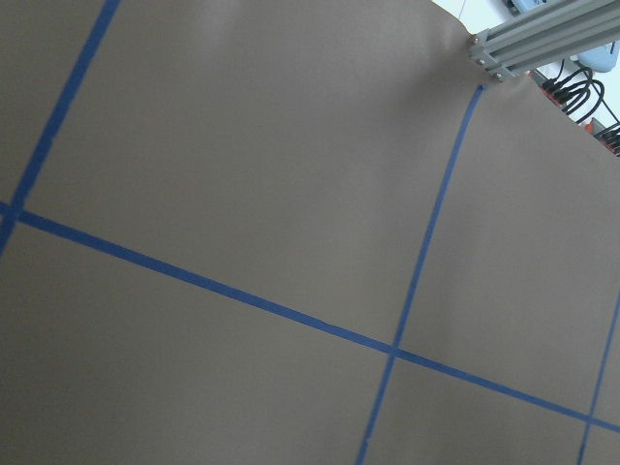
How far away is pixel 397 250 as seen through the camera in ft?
1.73

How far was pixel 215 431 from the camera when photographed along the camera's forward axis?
43.6 cm

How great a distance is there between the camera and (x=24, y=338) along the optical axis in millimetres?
367

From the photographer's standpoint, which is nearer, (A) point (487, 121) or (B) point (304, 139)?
(B) point (304, 139)

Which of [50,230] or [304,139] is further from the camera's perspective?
[304,139]

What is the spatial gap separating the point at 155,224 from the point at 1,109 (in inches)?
5.84

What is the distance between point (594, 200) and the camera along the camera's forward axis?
0.68m

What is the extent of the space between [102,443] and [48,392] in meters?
0.07

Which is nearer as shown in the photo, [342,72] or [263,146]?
[263,146]

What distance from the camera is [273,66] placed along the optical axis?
455mm

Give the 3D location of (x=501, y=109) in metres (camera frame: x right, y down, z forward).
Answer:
(0.251, -0.165, 0.592)

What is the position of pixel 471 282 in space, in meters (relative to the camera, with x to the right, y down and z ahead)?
(0.206, 0.060, 0.577)

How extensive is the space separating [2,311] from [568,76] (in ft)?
2.92

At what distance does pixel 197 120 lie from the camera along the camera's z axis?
0.42 m

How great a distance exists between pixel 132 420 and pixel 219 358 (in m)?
0.09

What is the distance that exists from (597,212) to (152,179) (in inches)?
25.33

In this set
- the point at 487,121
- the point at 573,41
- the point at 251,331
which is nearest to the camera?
the point at 251,331

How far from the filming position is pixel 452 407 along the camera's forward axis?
0.57 m

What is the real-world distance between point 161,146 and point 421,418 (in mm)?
428

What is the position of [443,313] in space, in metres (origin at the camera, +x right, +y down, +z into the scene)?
(0.164, 0.097, 0.558)

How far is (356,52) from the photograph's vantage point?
1.627 ft

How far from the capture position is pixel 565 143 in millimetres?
650

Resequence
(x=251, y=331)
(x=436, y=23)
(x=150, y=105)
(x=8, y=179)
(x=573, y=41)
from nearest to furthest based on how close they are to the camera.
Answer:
1. (x=8, y=179)
2. (x=150, y=105)
3. (x=251, y=331)
4. (x=573, y=41)
5. (x=436, y=23)
